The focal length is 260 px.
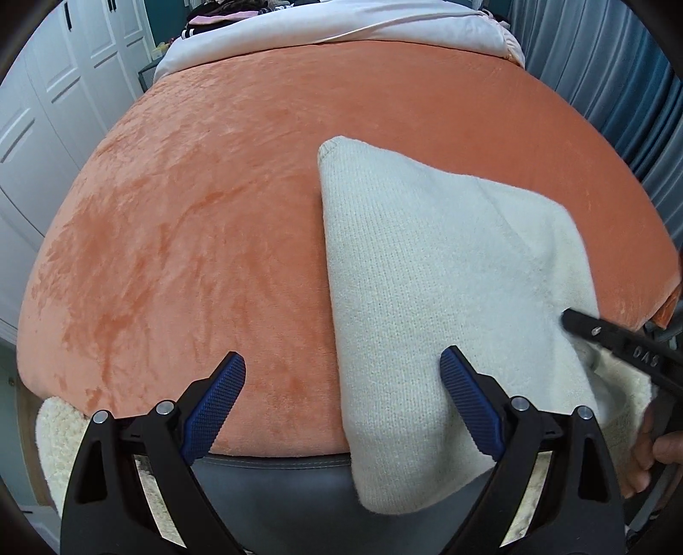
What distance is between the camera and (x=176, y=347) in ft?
0.61

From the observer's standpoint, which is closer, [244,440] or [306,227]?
[244,440]

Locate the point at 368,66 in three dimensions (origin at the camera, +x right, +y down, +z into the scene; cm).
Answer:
(6.5, -52.5, 48.5)

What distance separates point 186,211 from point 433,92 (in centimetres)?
50.9

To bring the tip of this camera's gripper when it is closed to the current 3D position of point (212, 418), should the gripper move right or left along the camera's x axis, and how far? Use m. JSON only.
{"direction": "left", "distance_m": 0.047}

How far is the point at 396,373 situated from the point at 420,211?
130 millimetres

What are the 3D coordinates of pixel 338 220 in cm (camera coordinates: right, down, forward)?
(-0.2, -4.9, 21.0)

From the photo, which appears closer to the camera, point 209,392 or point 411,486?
point 209,392

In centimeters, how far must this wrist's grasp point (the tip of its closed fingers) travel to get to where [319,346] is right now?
6.8

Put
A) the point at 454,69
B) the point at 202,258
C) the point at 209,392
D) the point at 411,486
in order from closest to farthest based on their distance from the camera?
the point at 209,392 → the point at 411,486 → the point at 202,258 → the point at 454,69

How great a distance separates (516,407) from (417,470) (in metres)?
0.09

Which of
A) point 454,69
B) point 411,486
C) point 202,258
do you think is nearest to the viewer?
point 411,486

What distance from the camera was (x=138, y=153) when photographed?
331 mm

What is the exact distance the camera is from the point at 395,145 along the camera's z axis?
313 millimetres

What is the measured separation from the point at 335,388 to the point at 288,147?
0.953 feet

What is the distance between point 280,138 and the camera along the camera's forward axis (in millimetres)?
321

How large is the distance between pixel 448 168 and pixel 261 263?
252 mm

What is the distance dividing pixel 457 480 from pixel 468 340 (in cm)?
10.3

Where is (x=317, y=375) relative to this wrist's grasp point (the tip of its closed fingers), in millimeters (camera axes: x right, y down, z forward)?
(-18, 35, 55)

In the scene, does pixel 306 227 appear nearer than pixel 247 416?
No

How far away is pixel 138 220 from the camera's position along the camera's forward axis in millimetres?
253

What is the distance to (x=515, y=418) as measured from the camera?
70mm

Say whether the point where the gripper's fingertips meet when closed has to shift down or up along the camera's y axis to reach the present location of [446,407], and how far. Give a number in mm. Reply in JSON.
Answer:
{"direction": "down", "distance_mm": 41}

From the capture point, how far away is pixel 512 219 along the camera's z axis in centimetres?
23.0

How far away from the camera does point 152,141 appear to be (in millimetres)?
347

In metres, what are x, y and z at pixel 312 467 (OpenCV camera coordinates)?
(-0.022, 0.142, 0.162)

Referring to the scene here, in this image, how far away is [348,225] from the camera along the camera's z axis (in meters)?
0.20
